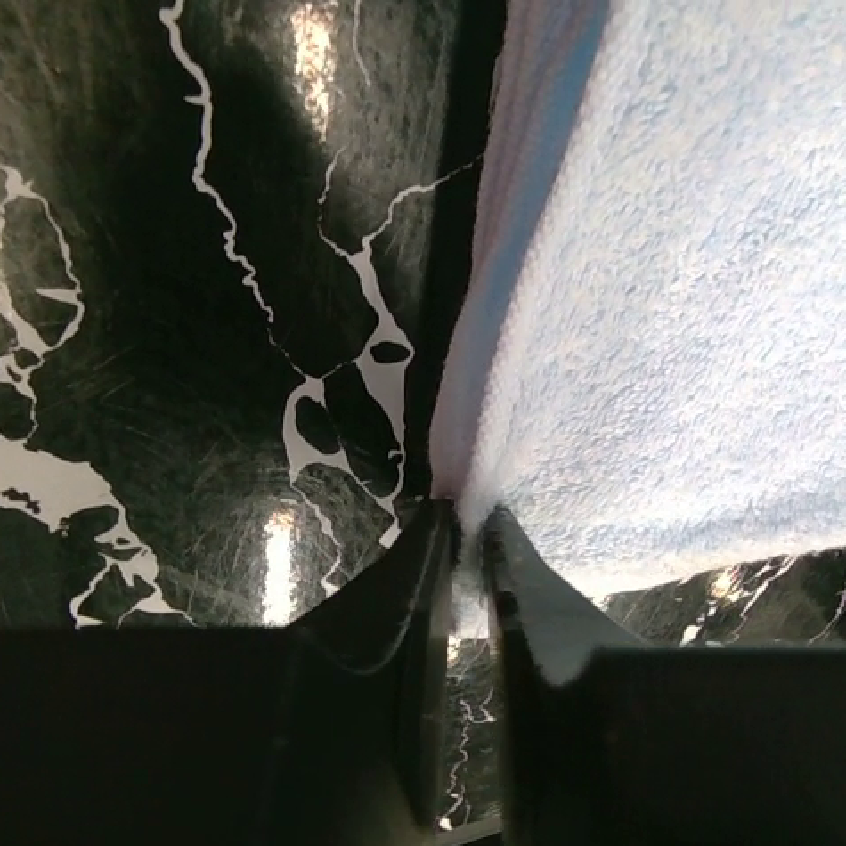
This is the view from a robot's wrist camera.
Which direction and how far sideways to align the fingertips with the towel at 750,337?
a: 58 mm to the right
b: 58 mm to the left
a
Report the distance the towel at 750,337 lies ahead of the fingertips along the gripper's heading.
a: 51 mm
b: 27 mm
b
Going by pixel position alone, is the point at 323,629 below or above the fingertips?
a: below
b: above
a
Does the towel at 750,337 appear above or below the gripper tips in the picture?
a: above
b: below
a
